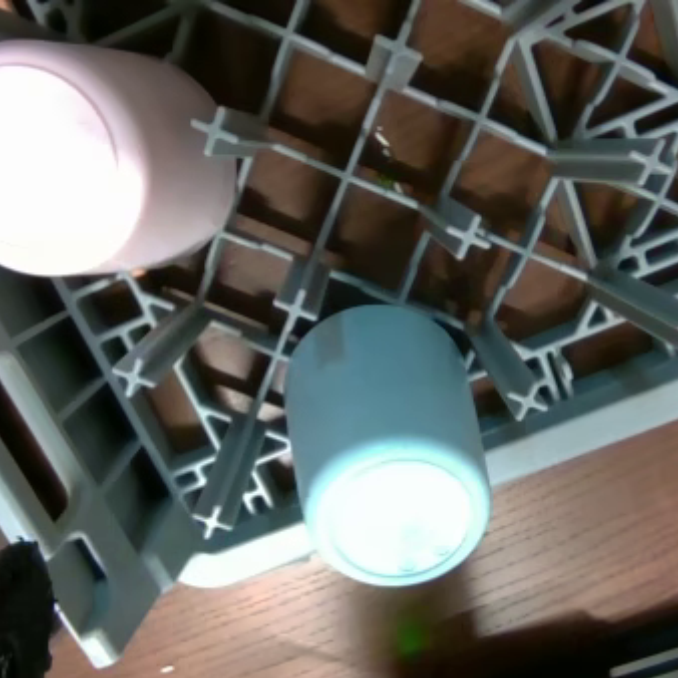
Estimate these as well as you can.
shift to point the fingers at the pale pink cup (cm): left by 7, then up by 4
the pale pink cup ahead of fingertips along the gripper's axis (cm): 9
